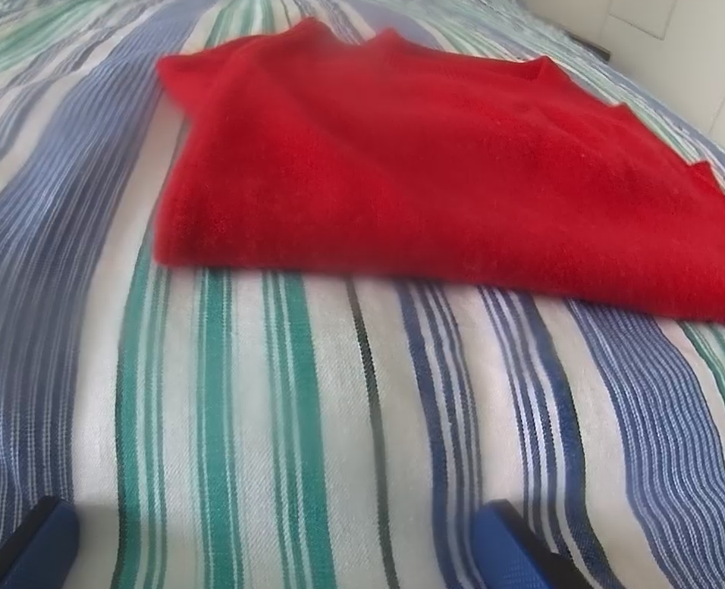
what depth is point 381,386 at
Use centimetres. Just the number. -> 11.0
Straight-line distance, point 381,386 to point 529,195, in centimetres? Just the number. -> 10.9
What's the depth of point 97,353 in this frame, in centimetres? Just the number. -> 9.9
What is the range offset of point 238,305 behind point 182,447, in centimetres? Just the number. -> 2.8
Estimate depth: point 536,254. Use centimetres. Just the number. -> 15.0
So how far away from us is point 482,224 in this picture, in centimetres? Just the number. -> 15.1
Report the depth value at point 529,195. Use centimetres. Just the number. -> 17.5
